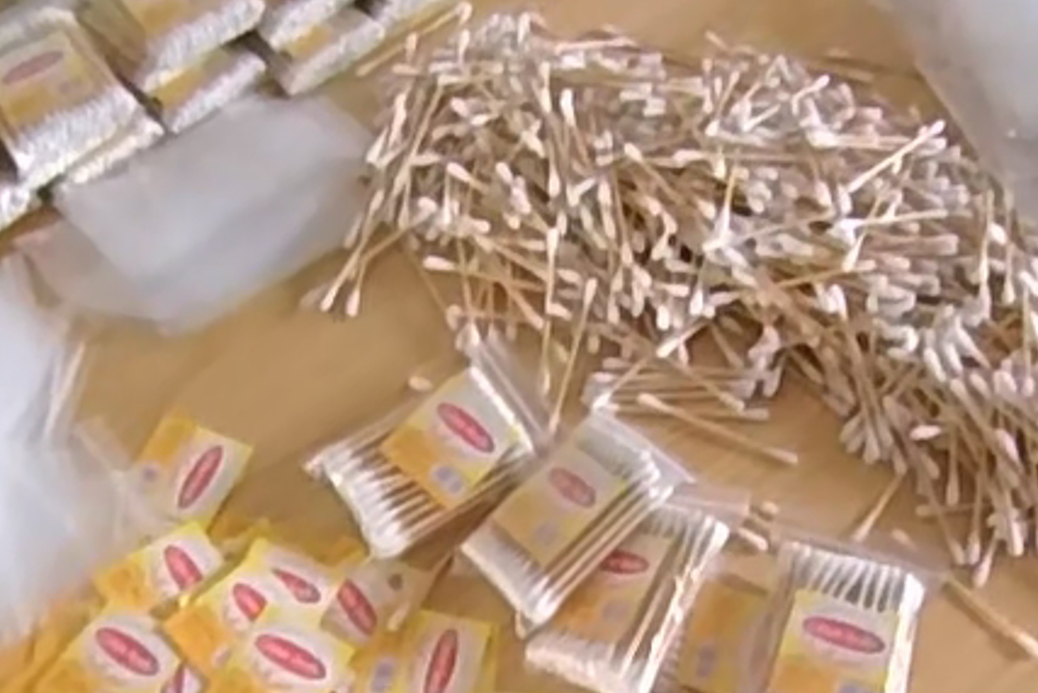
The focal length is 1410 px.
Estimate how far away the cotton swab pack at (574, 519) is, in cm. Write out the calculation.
Edges: (491, 586), (645, 433)
Actual span ≈ 8.2 cm
Span in pixels = √((645 - 491)² + (586 - 433)²) = 217 px
Distance from the camera = focal length × actual span / span in pixels = 1410 × 8.2 / 217 = 53.3 cm
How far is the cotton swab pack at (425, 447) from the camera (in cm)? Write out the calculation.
Edges: (337, 499), (518, 365)
Actual span ≈ 9.0 cm
Span in pixels = √((518 - 337)² + (499 - 365)²) = 225 px
Distance from the camera = focal length × actual span / span in pixels = 1410 × 9.0 / 225 = 56.4 cm
